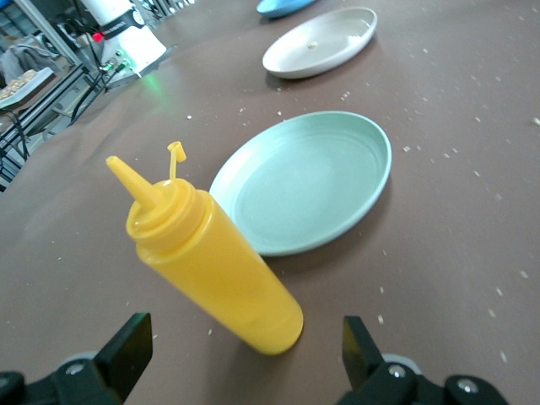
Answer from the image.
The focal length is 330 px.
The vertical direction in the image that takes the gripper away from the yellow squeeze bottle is down.
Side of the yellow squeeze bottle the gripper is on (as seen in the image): right
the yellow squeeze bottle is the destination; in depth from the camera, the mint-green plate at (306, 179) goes closer
